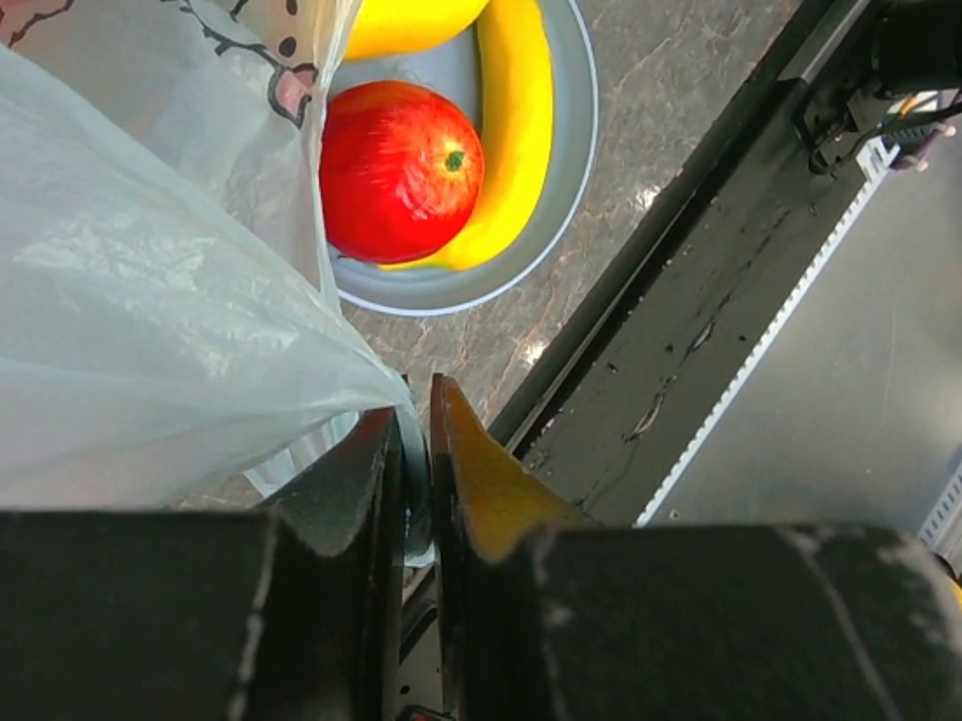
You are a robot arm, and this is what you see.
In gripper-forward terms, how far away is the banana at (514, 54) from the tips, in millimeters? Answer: 227 mm along the approach axis.
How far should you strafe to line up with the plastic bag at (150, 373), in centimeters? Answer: Roughly 5.0 cm to the left for the plastic bag at (150, 373).
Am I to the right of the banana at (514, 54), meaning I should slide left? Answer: No.
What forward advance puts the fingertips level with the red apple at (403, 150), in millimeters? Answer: About 138 mm along the axis.
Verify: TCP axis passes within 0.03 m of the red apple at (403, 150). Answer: No.
